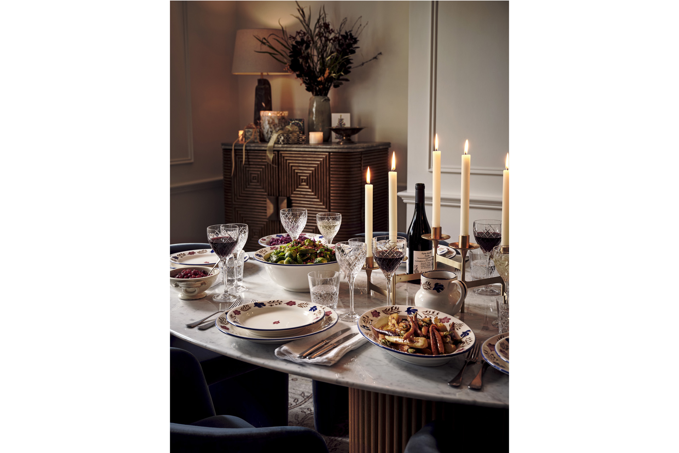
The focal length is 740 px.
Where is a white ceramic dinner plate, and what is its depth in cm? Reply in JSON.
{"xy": [278, 340], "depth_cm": 172.8}
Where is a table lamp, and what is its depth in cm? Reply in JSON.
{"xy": [256, 64], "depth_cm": 420.9}
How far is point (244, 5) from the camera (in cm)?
461.6
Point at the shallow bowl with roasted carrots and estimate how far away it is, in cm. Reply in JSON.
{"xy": [416, 333], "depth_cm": 166.8}
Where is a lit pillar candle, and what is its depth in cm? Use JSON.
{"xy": [465, 192], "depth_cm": 195.6}
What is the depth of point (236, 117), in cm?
479.5
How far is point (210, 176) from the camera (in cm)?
463.2
